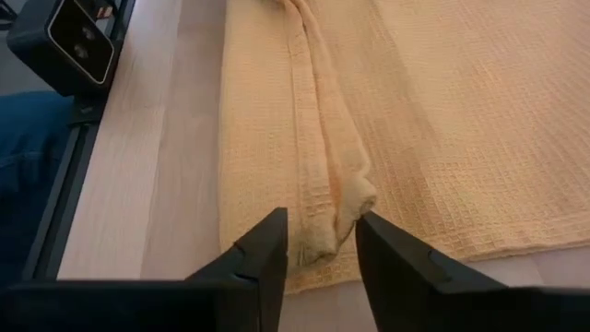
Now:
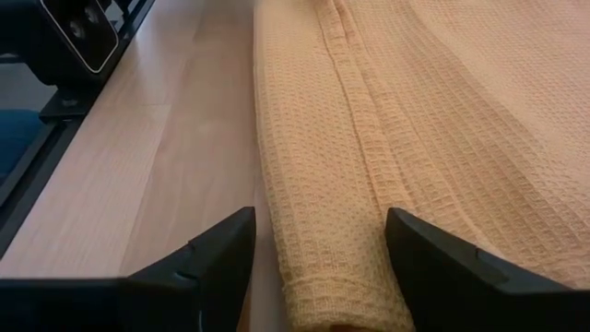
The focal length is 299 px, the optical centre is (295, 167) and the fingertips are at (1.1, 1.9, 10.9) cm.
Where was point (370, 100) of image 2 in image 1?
[316, 102]
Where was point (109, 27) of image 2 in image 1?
[104, 39]
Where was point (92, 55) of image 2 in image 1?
[96, 69]
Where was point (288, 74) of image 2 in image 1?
[249, 77]
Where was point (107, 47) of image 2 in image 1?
[106, 57]
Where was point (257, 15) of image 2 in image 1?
[228, 16]
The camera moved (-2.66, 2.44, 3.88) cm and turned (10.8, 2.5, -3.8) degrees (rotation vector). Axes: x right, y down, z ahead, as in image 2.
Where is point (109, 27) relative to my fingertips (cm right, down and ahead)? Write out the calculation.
Same point in image 1: (104, 39)
Lens distortion: small
Corrected for the turn = (104, 39) rotated by (-10.8, -2.5, 3.8) degrees = (105, 87)
Disparity in y = 87 - 27 = 60 px
Pixels from centre = 87 - 167 = -80 px
Depth = (focal length · move down - pixels from centre · move ahead) / disparity = (299 · 2.44 - (-80) · 3.88) / 60 = (729.56 - (-310.4)) / 60 = 1039.96 / 60 = 17.3 cm
Right of the camera ≈ -10.9 cm
Down from the camera ≈ -8.2 cm
From the fingertips = (right, down, depth) - fingertips = (-10.9, -8.2, 17.3) - (1.1, 1.9, 10.9) = (-12.0, -10.1, 6.4) cm
Would the fingertips close on that exact spot? no
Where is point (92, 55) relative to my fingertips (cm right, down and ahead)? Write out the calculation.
Same point in image 1: (96, 69)
Lens distortion: small
Corrected for the turn = (96, 69) rotated by (-10.8, -2.5, 3.8) degrees = (92, 114)
Disparity in y = 114 - 55 = 59 px
Pixels from centre = 114 - 167 = -53 px
Depth = (focal length · move down - pixels from centre · move ahead) / disparity = (299 · 2.44 - (-53) · 3.88) / 59 = (729.56 - (-205.64)) / 59 = 935.2 / 59 = 15.9 cm
Right of the camera = (x - centre x) · depth / focal length = (92 - 295) · 15.9 / 299 = -10.8 cm
Down from the camera = (y - centre y) · depth / focal length = (55 - 167) · 15.9 / 299 = -6.0 cm
From the fingertips = (right, down, depth) - fingertips = (-10.8, -6.0, 15.9) - (1.1, 1.9, 10.9) = (-11.9, -7.9, 5.0) cm
Would the fingertips close on that exact spot? no
